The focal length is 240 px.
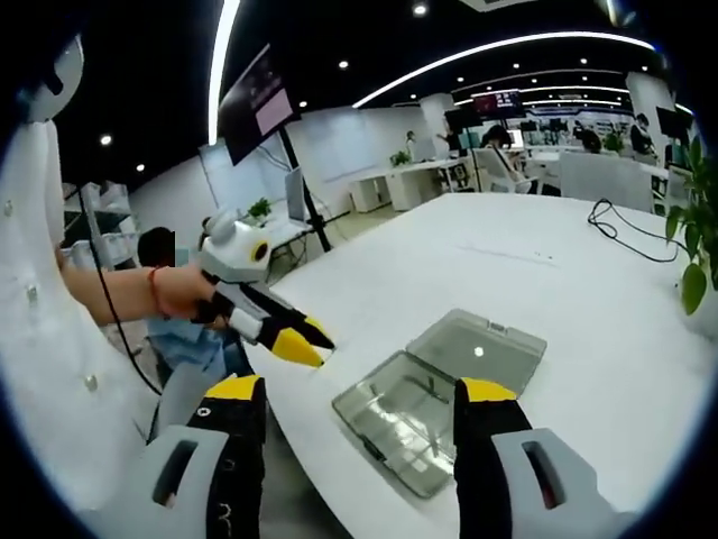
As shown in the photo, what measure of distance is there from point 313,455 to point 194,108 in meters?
4.55

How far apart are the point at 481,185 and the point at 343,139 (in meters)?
3.31

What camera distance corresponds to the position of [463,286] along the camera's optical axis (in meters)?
0.44

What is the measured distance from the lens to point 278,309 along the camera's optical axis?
27.5 centimetres

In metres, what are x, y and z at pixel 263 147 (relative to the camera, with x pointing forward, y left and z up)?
(4.153, 2.008, 2.637)

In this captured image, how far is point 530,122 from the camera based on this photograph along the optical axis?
3.87 meters

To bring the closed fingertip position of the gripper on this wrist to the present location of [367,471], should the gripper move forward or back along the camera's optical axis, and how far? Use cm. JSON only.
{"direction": "forward", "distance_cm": 6.8}

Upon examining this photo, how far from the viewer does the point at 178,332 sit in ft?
2.40

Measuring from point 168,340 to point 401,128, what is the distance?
658.5 centimetres

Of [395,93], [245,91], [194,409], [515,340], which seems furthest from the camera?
[395,93]

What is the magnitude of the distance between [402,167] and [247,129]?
3.69 metres

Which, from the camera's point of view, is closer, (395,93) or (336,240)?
(336,240)

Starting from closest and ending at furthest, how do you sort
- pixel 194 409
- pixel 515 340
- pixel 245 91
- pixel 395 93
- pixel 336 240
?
pixel 194 409, pixel 515 340, pixel 245 91, pixel 336 240, pixel 395 93

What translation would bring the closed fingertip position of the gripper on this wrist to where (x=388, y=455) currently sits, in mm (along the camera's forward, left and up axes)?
(80, -28, -139)

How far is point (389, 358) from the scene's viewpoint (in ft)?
0.94

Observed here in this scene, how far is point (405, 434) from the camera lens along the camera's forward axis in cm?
22.4

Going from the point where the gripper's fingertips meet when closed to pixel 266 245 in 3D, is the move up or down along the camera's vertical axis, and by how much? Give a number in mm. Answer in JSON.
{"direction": "up", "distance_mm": 95}

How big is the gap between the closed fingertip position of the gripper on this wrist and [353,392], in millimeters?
158

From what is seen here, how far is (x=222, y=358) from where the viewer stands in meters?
0.86

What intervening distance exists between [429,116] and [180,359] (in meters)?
6.80

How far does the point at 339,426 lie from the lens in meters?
0.26

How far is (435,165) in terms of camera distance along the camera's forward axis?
3.31 m

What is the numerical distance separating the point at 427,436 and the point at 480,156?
2.19m

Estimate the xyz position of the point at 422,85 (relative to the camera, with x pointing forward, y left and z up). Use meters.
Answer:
(4.268, -1.530, 4.570)

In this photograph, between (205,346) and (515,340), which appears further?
(205,346)

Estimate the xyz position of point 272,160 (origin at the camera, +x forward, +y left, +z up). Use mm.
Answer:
(4306, 1821, 2380)
